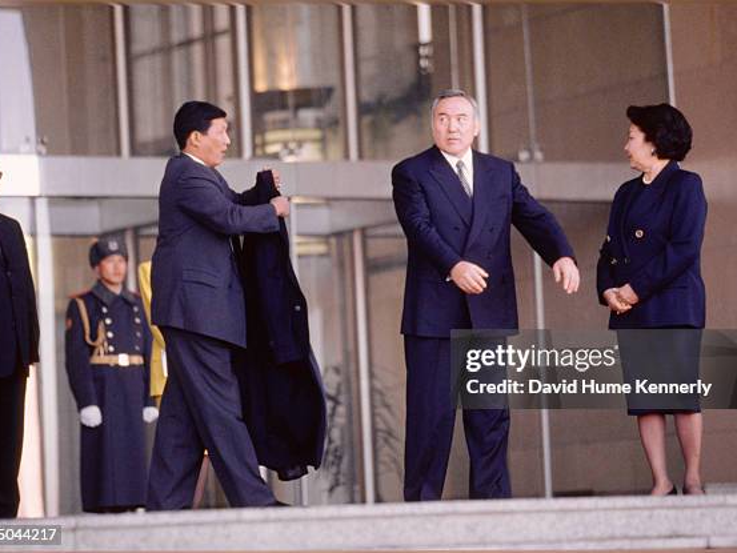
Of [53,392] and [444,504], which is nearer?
[444,504]

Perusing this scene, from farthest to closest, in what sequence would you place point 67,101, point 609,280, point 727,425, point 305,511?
point 67,101
point 727,425
point 609,280
point 305,511

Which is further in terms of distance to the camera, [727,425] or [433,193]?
[727,425]

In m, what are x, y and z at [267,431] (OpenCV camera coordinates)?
(-0.39, 0.60, 14.39)

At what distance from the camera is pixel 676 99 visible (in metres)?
20.7

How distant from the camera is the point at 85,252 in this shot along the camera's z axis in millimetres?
20621

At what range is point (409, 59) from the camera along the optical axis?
22.2 metres

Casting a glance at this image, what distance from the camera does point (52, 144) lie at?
68.2 feet

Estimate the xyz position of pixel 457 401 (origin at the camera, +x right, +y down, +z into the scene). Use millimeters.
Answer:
(336, 472, 14076)

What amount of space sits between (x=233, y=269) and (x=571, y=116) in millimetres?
8114

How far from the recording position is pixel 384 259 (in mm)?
21896

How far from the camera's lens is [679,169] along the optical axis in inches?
568

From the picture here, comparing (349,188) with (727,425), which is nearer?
(727,425)

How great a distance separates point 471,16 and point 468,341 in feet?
27.6

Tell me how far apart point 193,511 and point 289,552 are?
0.42 m

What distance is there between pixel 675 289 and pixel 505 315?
0.65 metres

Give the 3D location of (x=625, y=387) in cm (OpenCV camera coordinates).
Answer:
(100, 43, 1453)

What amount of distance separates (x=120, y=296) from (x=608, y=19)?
4433 mm

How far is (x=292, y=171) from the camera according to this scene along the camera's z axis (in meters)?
21.3

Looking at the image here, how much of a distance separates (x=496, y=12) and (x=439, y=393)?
8.59m

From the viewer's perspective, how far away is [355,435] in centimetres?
2174

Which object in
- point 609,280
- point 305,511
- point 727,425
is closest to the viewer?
point 305,511

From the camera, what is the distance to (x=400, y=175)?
14306 mm
